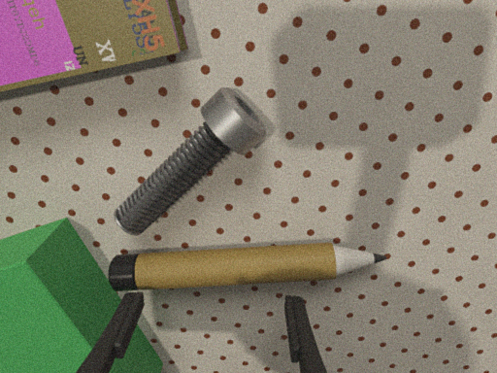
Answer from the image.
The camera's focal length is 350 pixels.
Measured only along the gripper's pointing direction, how far away from the fingertips is the surface at [82, 84]? [centimeters] Something like 1.4 cm.
Q: fingertip offset to the surface at [370, 179] in gripper frame? [centimeters] Shift 5.3 cm right, 3.8 cm up and 1.5 cm forward.
which way to nudge the arm for the block, left or right Confirmed: left.
can u tell if the surface at [75, 252] is left or right of gripper Left.
vertical distance from gripper axis to the marker (end-effector frame)? [centimeters] Move 1.0 cm up.
